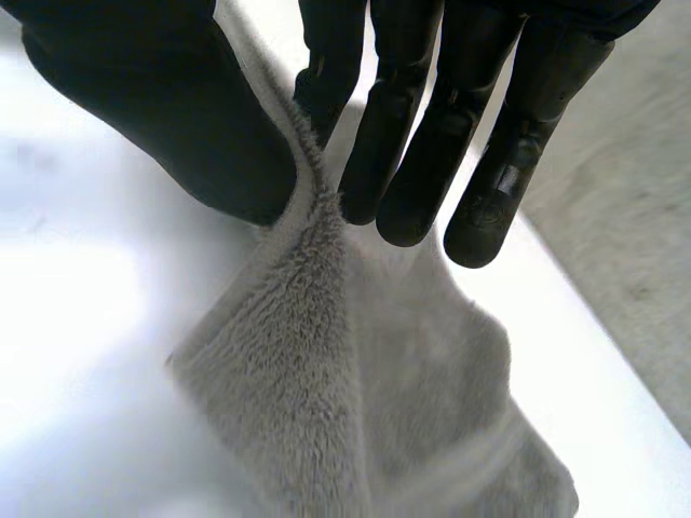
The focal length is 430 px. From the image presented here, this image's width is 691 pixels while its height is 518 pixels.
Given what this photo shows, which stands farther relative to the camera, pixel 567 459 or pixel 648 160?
pixel 648 160

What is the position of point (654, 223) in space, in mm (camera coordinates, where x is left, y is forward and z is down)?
(-438, 590, -44)

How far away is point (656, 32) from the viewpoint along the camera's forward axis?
1.873ft

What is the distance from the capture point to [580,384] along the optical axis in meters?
0.503

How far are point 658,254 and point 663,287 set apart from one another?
0.155 feet

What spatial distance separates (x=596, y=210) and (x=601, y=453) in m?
0.359

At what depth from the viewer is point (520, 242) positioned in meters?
0.644

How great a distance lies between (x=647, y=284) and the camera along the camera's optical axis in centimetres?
60.2

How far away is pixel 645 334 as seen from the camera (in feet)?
1.999

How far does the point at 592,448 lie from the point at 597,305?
277mm

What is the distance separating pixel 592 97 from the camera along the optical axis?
63.3 cm

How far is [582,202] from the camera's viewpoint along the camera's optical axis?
655 millimetres

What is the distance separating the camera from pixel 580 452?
0.425 metres

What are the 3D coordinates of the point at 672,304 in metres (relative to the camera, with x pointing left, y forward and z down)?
(-0.458, 0.583, 0.068)

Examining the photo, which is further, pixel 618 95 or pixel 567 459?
pixel 618 95

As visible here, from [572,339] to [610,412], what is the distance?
0.096 m

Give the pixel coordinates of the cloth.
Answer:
(356, 400)
